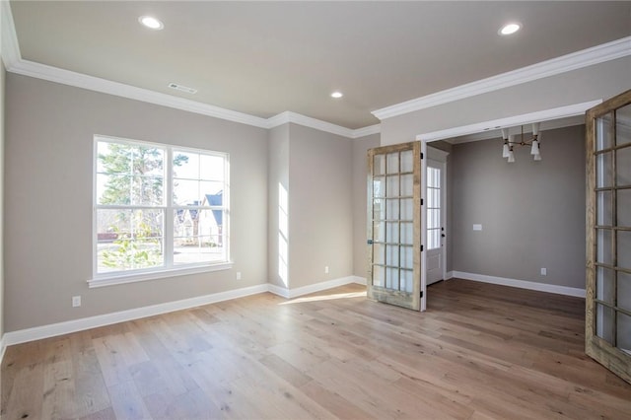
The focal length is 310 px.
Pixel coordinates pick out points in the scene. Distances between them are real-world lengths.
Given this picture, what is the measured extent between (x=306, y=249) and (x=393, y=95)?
9.11ft

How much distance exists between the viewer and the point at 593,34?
9.00 feet

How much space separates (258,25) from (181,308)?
3.74 m

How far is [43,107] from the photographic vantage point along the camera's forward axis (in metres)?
3.45

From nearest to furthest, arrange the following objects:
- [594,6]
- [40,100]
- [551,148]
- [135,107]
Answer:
[594,6]
[40,100]
[135,107]
[551,148]

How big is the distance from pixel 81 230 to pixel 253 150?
2.65 metres

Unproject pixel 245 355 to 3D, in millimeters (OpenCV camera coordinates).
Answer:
(-673, 1408, 3031)

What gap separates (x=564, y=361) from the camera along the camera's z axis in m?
2.88

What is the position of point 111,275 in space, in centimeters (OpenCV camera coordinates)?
(-253, 81, 389)

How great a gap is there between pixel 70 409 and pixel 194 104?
12.3 feet

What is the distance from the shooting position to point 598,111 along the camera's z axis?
2.84 metres

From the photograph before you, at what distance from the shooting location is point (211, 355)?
9.95ft

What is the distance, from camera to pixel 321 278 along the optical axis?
18.4 feet

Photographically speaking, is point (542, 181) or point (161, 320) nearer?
point (161, 320)

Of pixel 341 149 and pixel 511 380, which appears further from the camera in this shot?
pixel 341 149

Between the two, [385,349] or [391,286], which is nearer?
[385,349]

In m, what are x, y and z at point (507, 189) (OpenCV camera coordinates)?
(3.58, -0.38, 5.85)

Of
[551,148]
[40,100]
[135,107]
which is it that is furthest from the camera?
[551,148]

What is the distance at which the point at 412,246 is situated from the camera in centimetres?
441

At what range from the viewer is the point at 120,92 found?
3.92 metres

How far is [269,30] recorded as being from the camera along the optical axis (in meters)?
2.71

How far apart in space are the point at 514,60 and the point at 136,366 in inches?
186

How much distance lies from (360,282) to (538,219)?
3.34 metres
